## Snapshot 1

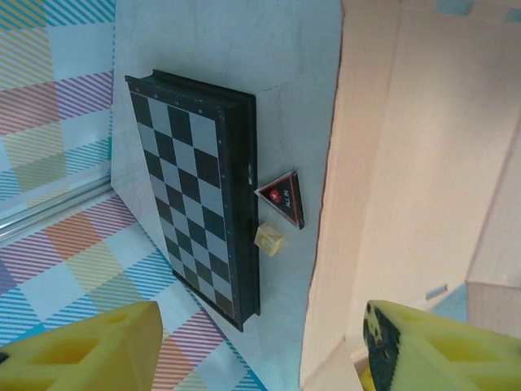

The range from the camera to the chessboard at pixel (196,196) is 40.1 cm.
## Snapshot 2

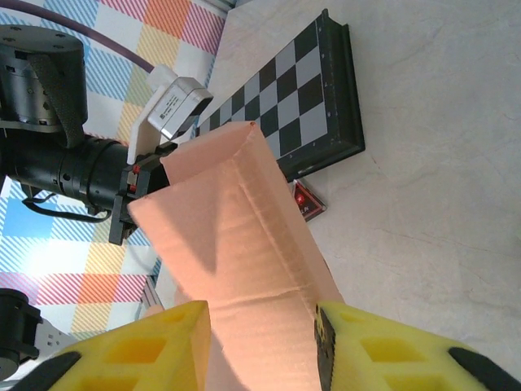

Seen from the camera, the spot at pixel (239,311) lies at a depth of 10.9 cm.
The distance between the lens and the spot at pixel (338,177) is 38.4 cm.
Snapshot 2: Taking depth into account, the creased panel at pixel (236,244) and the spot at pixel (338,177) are 30.6 cm apart.
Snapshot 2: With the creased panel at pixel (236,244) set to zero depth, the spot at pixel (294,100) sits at 31.0 cm.
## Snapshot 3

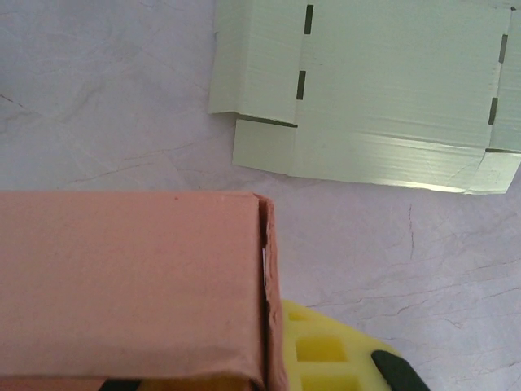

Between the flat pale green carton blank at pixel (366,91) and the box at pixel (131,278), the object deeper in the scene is the flat pale green carton blank.
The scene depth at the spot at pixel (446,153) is 23.6 cm.
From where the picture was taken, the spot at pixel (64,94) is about 23.3 cm away.
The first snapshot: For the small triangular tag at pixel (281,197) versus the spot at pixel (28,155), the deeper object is the spot at pixel (28,155).
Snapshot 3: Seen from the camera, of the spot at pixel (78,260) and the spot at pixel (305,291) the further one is the spot at pixel (305,291).
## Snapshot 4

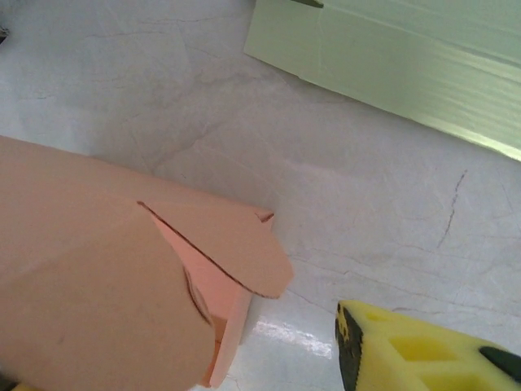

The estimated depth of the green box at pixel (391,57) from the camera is 16.2 cm.
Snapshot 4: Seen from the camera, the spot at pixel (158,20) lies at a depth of 21.6 cm.
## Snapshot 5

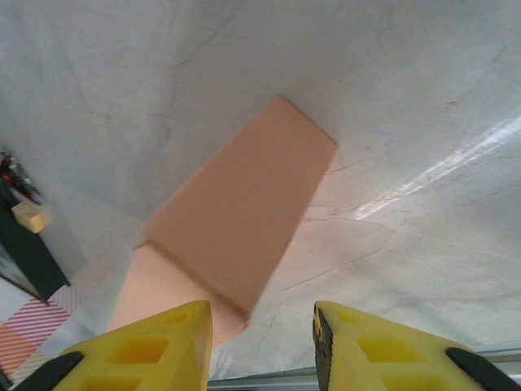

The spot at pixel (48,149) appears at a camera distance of 29.2 cm.
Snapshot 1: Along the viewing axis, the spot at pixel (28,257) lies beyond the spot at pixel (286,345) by 15.5 cm.
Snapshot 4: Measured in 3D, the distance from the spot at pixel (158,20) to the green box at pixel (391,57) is 15.4 cm.
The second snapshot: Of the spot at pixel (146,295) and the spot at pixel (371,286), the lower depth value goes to the spot at pixel (371,286).
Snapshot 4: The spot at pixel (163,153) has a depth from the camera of 22.4 cm.
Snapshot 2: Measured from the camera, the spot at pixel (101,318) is 86.3 cm away.
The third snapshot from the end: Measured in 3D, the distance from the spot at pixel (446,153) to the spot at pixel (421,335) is 15.2 cm.
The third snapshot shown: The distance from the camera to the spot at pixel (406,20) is 22.4 cm.
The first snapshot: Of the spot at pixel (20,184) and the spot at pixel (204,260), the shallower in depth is the spot at pixel (204,260).
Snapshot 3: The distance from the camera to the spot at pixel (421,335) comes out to 26.8 cm.
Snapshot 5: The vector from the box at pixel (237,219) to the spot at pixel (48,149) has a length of 26.4 cm.
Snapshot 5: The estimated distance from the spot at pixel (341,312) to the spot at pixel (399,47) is 10.2 cm.
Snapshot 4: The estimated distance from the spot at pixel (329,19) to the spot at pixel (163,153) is 13.4 cm.
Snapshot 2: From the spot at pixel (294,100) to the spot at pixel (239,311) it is 34.4 cm.
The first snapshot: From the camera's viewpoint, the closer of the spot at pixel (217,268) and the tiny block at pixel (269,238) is the tiny block at pixel (269,238).
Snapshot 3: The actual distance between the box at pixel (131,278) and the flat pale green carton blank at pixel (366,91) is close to 20.9 cm.
